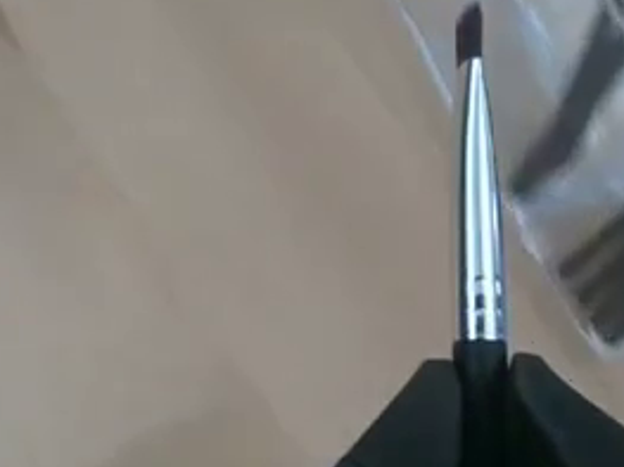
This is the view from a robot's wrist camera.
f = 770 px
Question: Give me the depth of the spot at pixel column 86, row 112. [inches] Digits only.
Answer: 9.1

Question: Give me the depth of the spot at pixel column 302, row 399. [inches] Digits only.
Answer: 8.5

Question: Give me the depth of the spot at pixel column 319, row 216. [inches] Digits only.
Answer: 9.6

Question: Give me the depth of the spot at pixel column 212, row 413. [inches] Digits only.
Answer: 8.1

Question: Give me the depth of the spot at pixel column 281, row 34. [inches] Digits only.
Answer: 10.6

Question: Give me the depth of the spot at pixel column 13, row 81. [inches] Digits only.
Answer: 9.0

